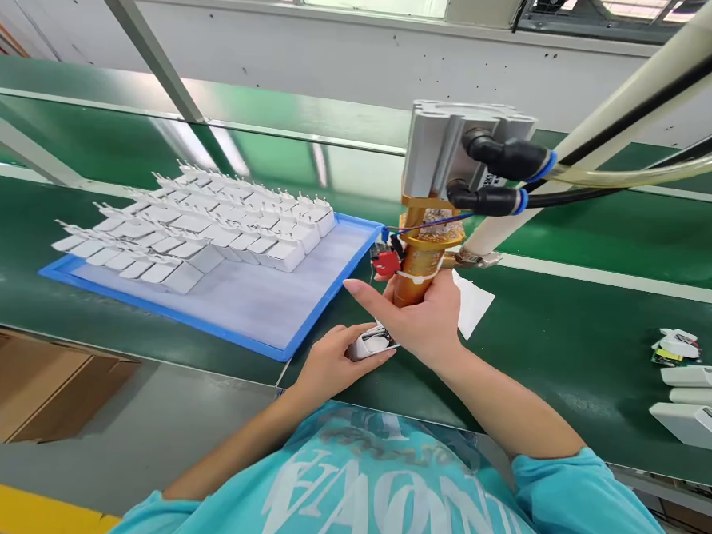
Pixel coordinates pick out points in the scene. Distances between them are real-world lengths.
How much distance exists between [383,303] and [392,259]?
5.2cm

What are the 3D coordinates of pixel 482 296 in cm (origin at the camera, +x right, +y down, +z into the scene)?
(22.5, 7.0, 41.9)

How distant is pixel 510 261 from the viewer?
435 millimetres

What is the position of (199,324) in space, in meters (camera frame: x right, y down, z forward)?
(-0.223, 0.111, 0.386)

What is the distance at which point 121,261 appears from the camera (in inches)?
16.49

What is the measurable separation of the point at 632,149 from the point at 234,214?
1.345 metres

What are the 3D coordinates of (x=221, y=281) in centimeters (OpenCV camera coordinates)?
(-22.7, 3.4, 45.7)

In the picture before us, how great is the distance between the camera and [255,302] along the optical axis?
436mm

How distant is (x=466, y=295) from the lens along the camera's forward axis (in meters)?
0.422

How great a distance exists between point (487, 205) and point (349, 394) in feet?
1.213

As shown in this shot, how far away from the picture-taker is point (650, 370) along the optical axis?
332 mm

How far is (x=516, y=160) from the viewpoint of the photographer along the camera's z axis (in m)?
0.067

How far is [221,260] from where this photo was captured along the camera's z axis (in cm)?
48.2

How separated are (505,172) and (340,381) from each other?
0.998 feet

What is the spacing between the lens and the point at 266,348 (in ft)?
1.155

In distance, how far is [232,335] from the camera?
369 millimetres
